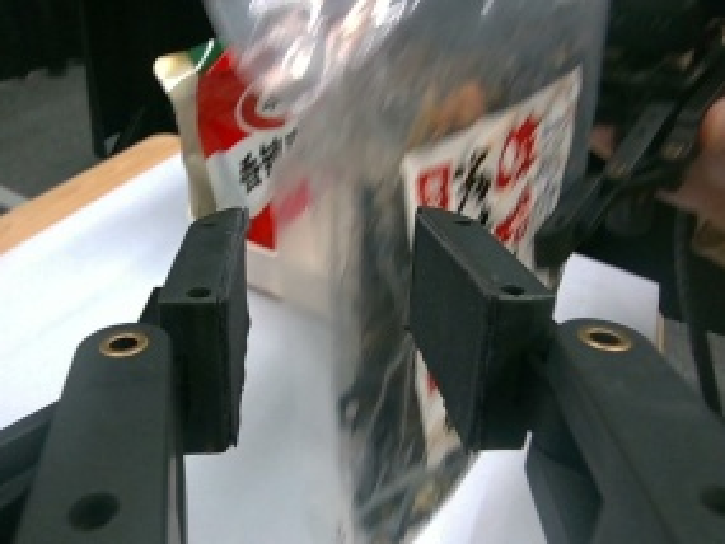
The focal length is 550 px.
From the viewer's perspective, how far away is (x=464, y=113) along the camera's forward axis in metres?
0.16

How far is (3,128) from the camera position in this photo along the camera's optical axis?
1908 millimetres

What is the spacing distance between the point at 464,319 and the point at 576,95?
157mm

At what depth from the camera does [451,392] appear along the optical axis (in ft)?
0.32

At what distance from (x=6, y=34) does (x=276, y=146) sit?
7.591 ft

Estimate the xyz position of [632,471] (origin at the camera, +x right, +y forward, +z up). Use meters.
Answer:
(0.027, 0.058, -0.020)

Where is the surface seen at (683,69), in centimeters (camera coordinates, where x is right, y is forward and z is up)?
(13.9, 26.0, 8.8)

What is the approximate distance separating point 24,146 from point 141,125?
0.68 metres

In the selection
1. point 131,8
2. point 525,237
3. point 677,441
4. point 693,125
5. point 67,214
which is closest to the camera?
point 677,441

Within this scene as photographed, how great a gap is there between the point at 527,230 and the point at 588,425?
6.25 inches

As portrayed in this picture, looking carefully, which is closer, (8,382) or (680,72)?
(680,72)

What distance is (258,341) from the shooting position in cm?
40.5

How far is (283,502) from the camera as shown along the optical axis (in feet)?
1.02

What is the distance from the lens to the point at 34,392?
334 millimetres

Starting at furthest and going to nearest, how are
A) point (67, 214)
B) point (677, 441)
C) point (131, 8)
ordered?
point (131, 8)
point (67, 214)
point (677, 441)

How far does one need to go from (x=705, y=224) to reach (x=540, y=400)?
31.6 cm

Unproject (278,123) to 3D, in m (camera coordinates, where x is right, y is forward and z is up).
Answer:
(-0.064, 0.412, 0.112)

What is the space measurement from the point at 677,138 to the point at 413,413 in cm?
17.1

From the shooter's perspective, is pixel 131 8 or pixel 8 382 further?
pixel 131 8

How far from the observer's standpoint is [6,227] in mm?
482

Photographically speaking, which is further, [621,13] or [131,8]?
[131,8]

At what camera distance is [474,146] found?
16.7cm

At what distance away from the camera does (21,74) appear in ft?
7.19
